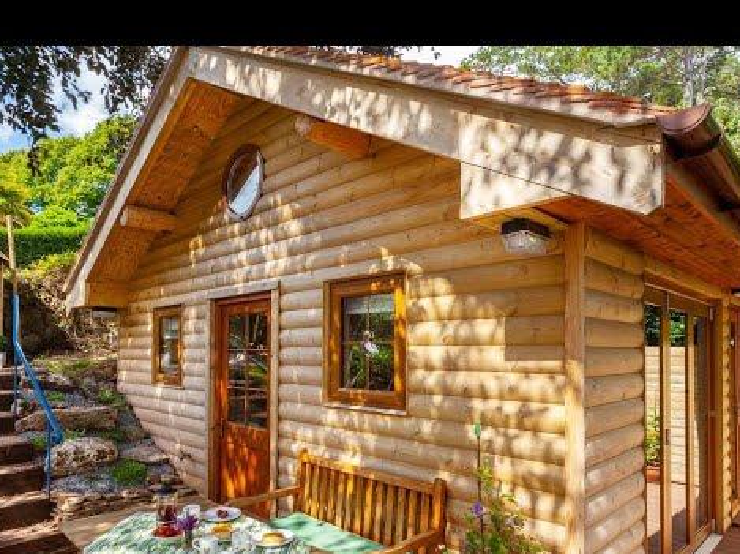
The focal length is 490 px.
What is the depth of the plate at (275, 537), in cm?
286.2
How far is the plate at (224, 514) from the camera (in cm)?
322.3
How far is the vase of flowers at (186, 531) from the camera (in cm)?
285.0
